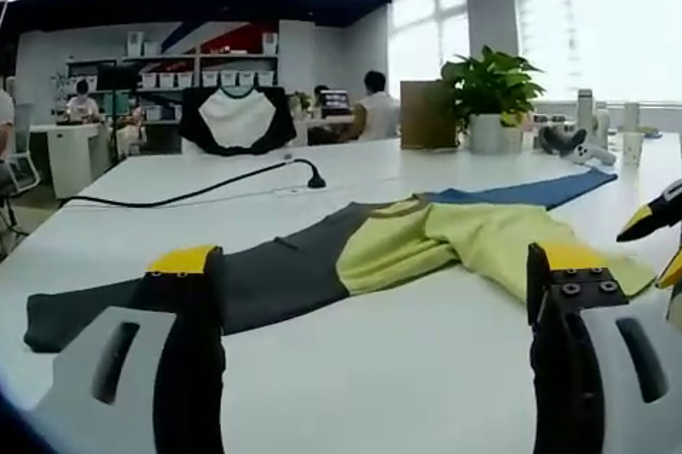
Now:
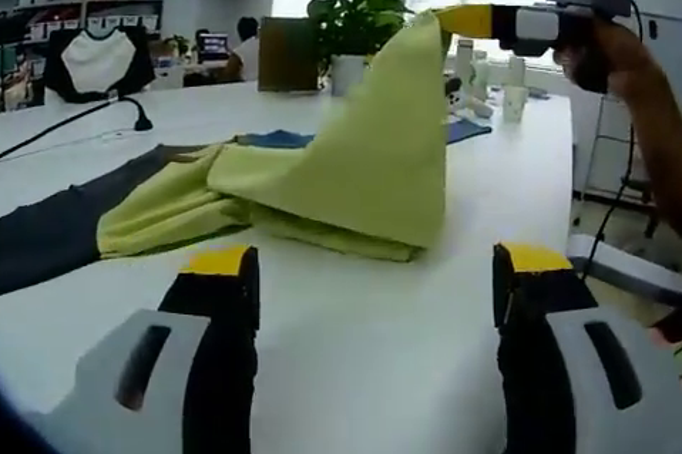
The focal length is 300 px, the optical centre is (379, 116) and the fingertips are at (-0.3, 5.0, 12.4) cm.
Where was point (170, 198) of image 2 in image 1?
[395, 246]
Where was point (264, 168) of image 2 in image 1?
[464, 221]
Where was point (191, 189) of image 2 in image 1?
[411, 239]
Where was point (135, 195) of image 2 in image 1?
[359, 245]
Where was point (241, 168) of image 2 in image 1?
[446, 221]
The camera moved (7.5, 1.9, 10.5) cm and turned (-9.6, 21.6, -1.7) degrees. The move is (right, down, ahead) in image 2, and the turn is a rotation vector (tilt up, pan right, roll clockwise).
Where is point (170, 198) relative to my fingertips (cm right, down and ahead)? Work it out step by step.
Match in image 1: (395, 246)
Lens distortion: too large to triangulate
Depth by eye ≈ 20.3 cm
Right of the camera ≈ -17.9 cm
Down from the camera ≈ 7.0 cm
Offset = (right, down, depth) - fingertips = (-17.9, 7.0, 20.3) - (-0.3, 5.0, 12.4) = (-17.6, 2.0, 7.9) cm
Between the fingers? no
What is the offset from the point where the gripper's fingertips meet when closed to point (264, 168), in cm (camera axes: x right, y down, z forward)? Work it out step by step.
Match in image 1: (464, 221)
Lens distortion: too large to triangulate
Depth by eye ≈ 24.6 cm
Right of the camera ≈ -10.1 cm
Down from the camera ≈ 4.6 cm
Offset = (right, down, depth) - fingertips = (-10.1, 4.6, 24.6) - (-0.3, 5.0, 12.4) = (-9.8, -0.4, 12.2) cm
Between the fingers? no
